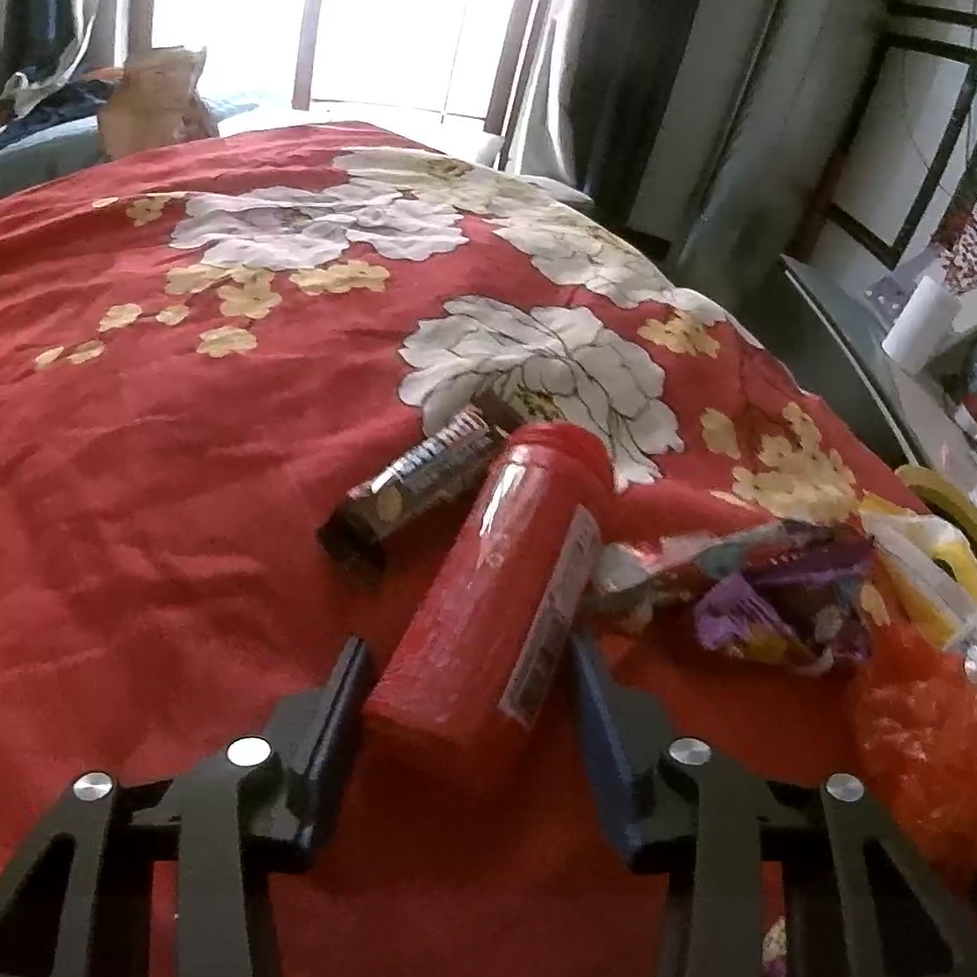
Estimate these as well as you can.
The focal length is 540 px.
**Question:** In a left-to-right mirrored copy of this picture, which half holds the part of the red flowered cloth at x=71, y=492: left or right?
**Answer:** Right

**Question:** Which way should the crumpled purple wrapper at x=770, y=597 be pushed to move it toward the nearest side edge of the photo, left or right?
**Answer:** Right

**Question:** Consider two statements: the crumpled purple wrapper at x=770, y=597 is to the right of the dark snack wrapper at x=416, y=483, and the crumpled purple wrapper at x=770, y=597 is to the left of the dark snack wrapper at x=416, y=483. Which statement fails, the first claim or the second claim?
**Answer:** The second claim

